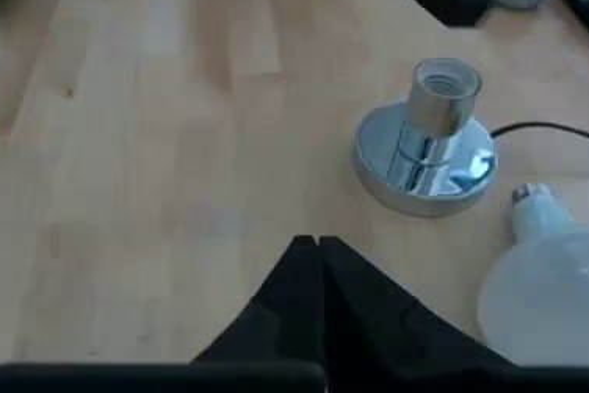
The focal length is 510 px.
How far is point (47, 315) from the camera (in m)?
0.292
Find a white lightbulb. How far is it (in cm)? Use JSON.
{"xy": [586, 293], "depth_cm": 29.6}
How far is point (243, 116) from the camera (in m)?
0.400
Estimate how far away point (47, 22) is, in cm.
48.6
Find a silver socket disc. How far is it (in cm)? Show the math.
Position in the image: (426, 160)
Edge pixels: (411, 83), (437, 215)
Apparent span = sqrt((437 - 411)^2 + (215 - 83)^2) = 135 px
Actual span: about 8.8 cm
Distance from the camera = focal length * actual span / apparent span = 510 * 8.8 / 135 = 33.2 cm
